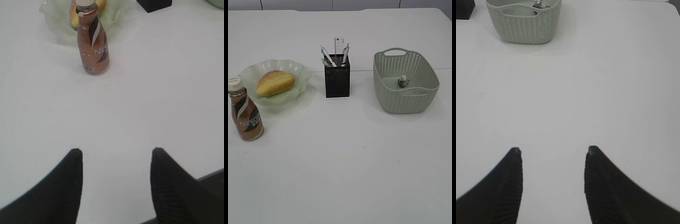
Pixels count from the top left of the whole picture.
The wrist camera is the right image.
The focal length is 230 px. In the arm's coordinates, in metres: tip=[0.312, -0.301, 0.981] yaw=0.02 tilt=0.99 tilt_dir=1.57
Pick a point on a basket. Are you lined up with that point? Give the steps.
Basket: pixel (524, 27)
Going straight down, the gripper lands at: (547, 214)
Error right in the picture ≈ -0.045 m
Error up in the picture ≈ 0.351 m
Picture right, in the arm's axes = (cos(yaw), sin(yaw)) = (cos(0.02), sin(0.02)) = (1.000, 0.020)
Picture up, in the arm's axes = (-sin(yaw), cos(yaw)) = (-0.020, 1.000)
Move = error right × picture right + error up × picture up = -0.045 × (1.000, 0.020) + 0.351 × (-0.020, 1.000) = (-0.052, 0.350) m
Goal = tip + move = (0.312, -0.301) + (-0.052, 0.350) = (0.260, 0.049) m
Length of the move = √((-0.052)² + 0.350²) = 0.354 m
Lined up (within 0.02 m)? 0.354 ≥ 0.02, so no
